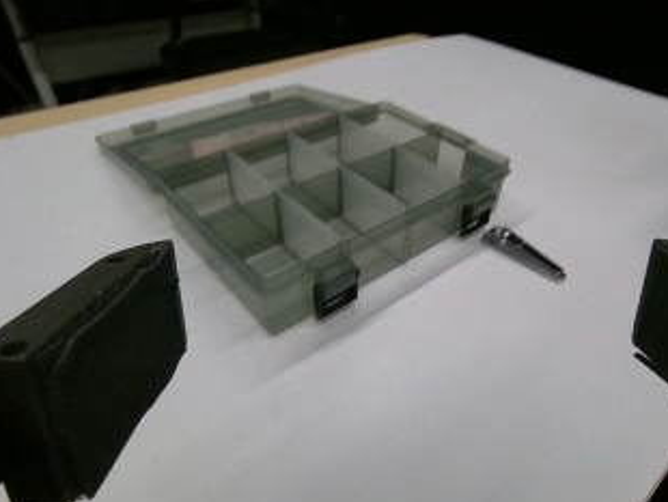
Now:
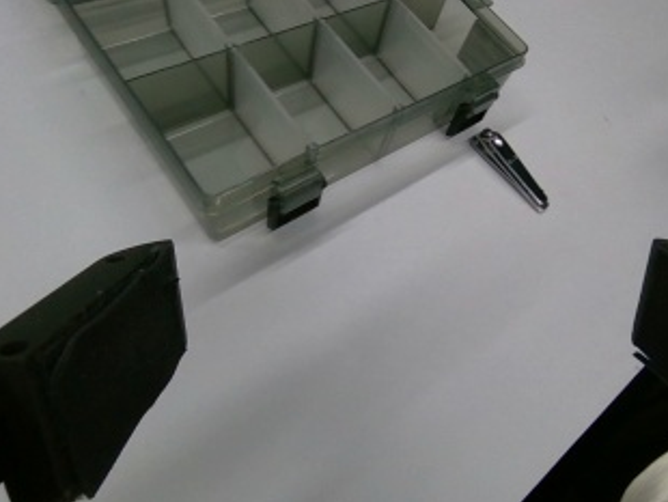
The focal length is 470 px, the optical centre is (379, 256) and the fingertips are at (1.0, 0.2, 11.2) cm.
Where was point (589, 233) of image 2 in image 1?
[613, 293]
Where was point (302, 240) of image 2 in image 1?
[347, 327]
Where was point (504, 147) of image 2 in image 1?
[512, 236]
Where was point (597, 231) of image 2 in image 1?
[621, 290]
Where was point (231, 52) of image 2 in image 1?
[277, 195]
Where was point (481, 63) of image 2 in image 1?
[473, 174]
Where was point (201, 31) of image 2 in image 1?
[255, 188]
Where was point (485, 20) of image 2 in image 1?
[472, 151]
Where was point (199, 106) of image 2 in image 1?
[257, 247]
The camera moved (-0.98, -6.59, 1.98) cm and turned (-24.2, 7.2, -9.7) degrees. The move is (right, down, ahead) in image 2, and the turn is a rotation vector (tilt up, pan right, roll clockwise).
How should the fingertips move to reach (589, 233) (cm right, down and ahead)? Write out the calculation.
Match in image 1: (613, 293)
Lens distortion: small
Without the rotation = (613, 293) rotated by (24.2, -7.2, 9.7) degrees = (558, 127)
Parallax in y = 127 − 233 = -106 px
Pixels from centre = 127 − 256 = -129 px
Depth = (focal length × move down − pixels from centre × move ahead) / parallax = (470 × (-6.59) − (-129) × 1.98) / (-106) = (-3097.3 − (-255.42)) / (-106) = -2841.88 / (-106) = 26.8 cm
Right of the camera = (x − centre x) × depth / focal length = (589 − 379) × 26.8 / 470 = 12.0 cm
Down from the camera = (y − centre y) × depth / focal length = (233 − 256) × 26.8 / 470 = -1.3 cm
From the fingertips = (right, down, depth) − fingertips = (12.0, -1.3, 26.8) − (1.0, 0.2, 11.2) = (11.0, -1.5, 15.6) cm
Between the fingers? no
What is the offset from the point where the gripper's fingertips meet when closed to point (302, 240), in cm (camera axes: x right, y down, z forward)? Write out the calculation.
Match in image 1: (347, 327)
Lens distortion: small
Without the rotation = (347, 327) rotated by (24.2, -7.2, 9.7) degrees = (290, 113)
Parallax in y = 113 − 240 = -127 px
Pixels from centre = 113 − 256 = -143 px
Depth = (focal length × move down − pixels from centre × move ahead) / parallax = (470 × (-6.59) − (-143) × 1.98) / (-127) = (-3097.3 − (-283.14)) / (-127) = -2814.16 / (-127) = 22.2 cm
Right of the camera = (x − centre x) × depth / focal length = (302 − 379) × 22.2 / 470 = -3.6 cm
Down from the camera = (y − centre y) × depth / focal length = (240 − 256) × 22.2 / 470 = -0.8 cm
From the fingertips = (right, down, depth) − fingertips = (-3.6, -0.8, 22.2) − (1.0, 0.2, 11.2) = (-4.6, -1.0, 11.0) cm
Between the fingers? no
